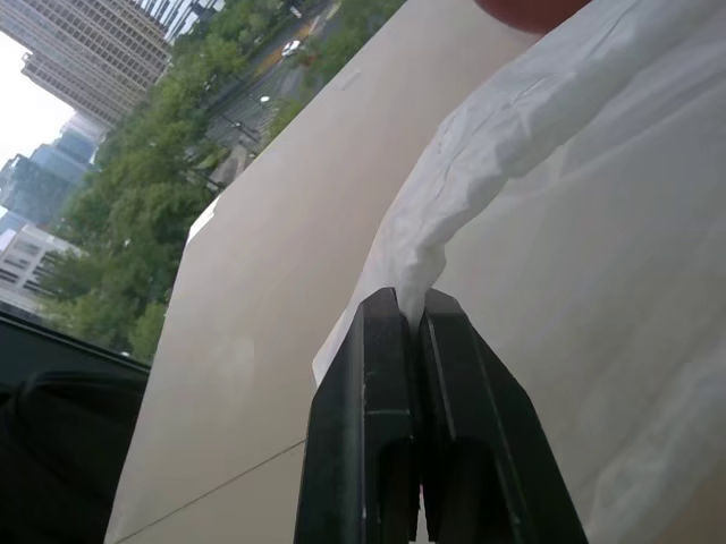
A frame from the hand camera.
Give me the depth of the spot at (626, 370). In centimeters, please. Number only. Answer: 11.3
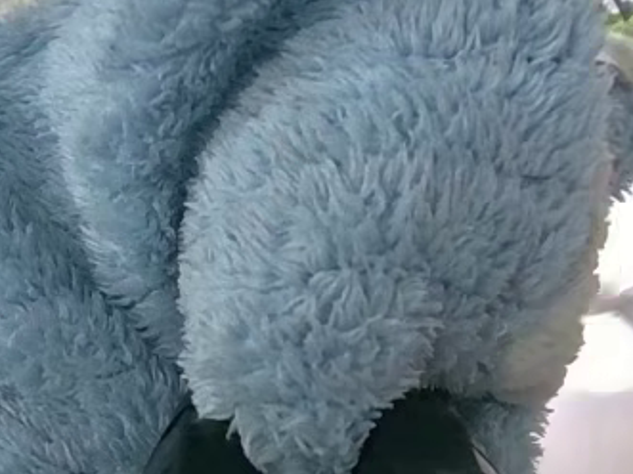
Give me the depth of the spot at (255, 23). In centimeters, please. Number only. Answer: 8.2
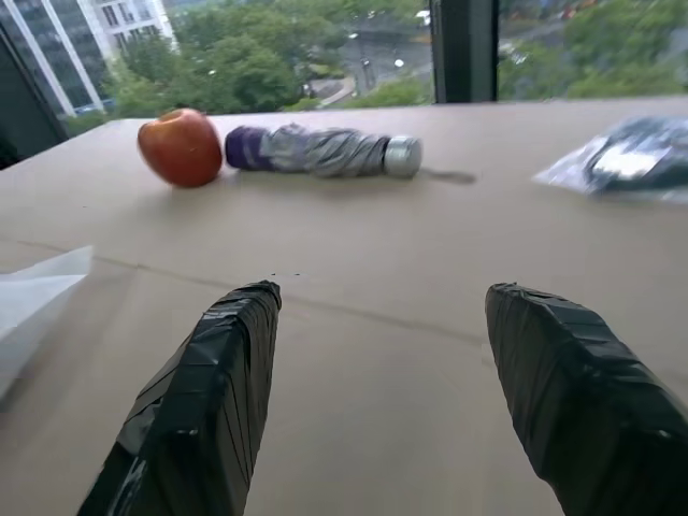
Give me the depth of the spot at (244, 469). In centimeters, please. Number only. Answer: 6.9
